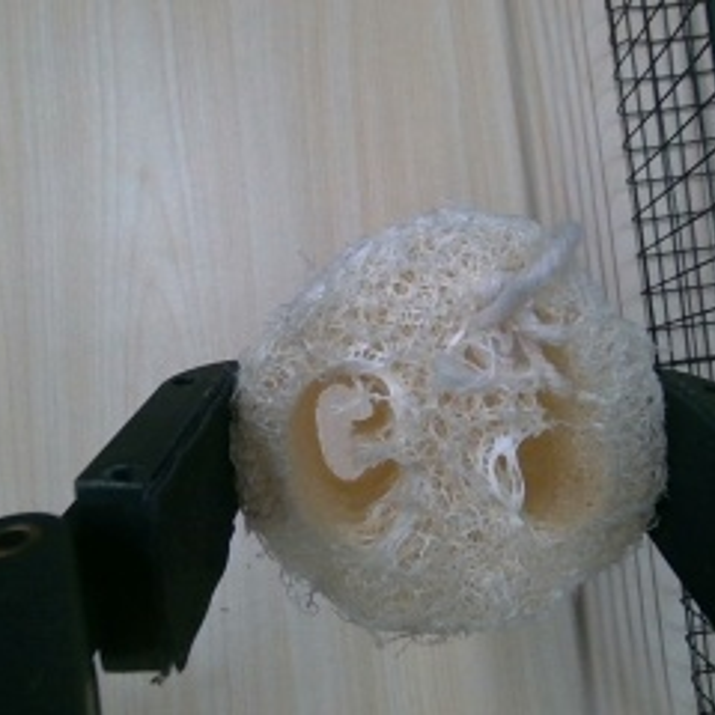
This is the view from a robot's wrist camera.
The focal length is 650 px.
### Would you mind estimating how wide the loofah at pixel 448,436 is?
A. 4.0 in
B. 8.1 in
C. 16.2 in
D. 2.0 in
D. 2.0 in

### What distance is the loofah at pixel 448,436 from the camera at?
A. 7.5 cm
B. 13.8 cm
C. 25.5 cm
A. 7.5 cm

